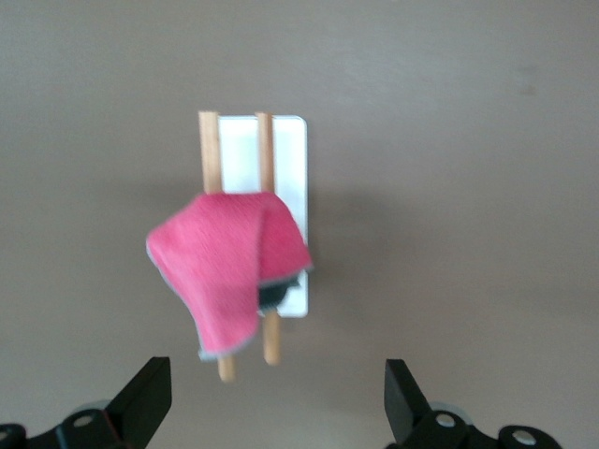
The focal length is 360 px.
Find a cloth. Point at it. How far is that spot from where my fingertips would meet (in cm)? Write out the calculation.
Where the fingertips would meet: at (279, 365), depth ≈ 16.4 cm
Cloth: at (231, 245), depth ≈ 28.2 cm
Ahead = object depth - fingertip depth = 28.2 - 16.4 = 11.8 cm
Right of the fingertips ≈ -4.5 cm
Down from the fingertips ≈ -4.9 cm
Straight-line distance = √(ahead² + right² + down²) = √(11.8² + (-4.5)² + (-4.9)²) = 13.5 cm
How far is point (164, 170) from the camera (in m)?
0.420
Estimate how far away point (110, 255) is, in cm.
45.3
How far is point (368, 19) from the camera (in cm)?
36.6
